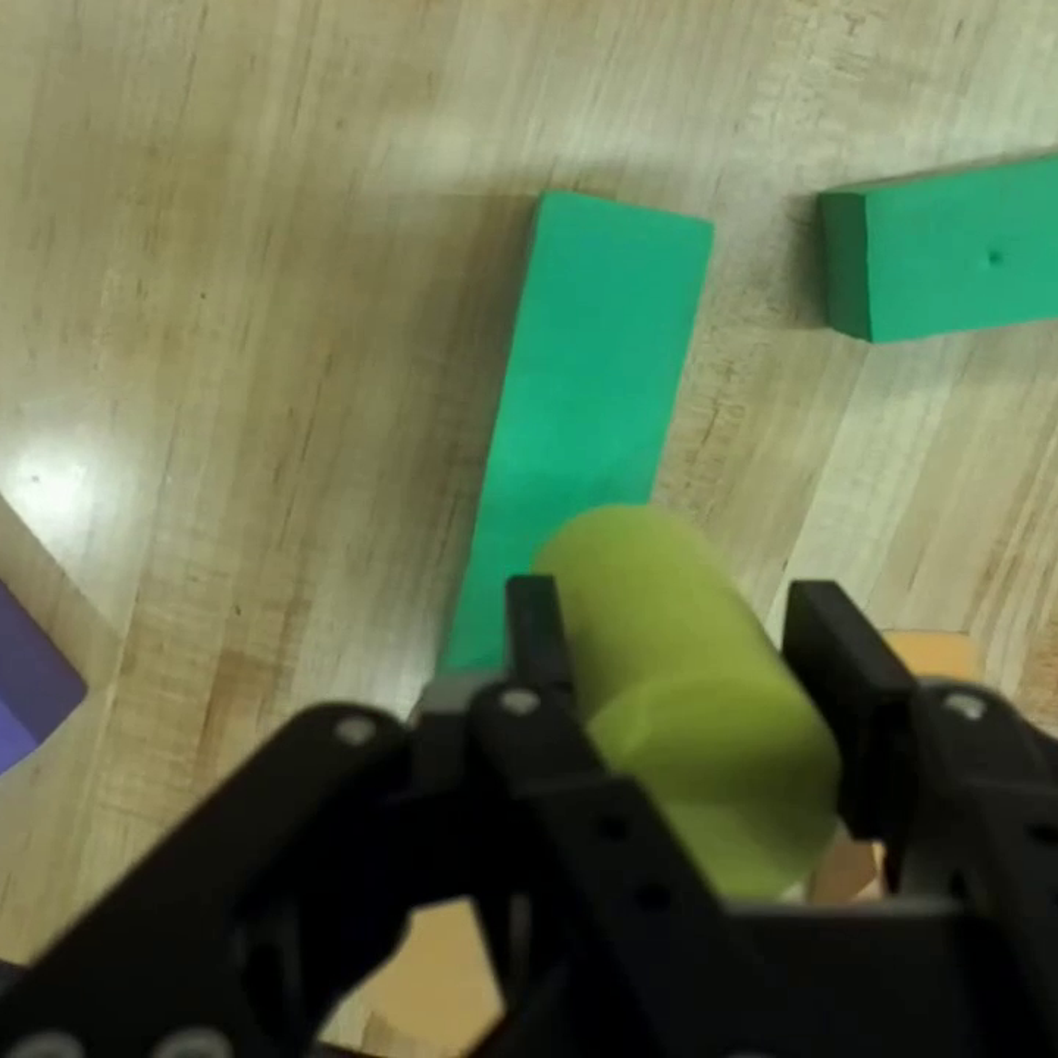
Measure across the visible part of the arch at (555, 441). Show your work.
Real size: about 3.6 cm
Opposite edges: (494, 428), (658, 464)
Size in the image = sqrt((658 - 494)^2 + (464 - 428)^2) = 168 px
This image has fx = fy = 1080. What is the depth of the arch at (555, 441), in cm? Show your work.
Depth = focal length * real size / size in the image = 1080 * 3.6 / 168 = 23.1 cm
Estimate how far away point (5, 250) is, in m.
0.31
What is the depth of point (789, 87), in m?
0.28
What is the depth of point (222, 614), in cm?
33.2
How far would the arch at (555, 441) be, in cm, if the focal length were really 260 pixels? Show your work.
Depth = focal length * real size / size in the image = 260 * 3.6 / 168 = 5.6 cm
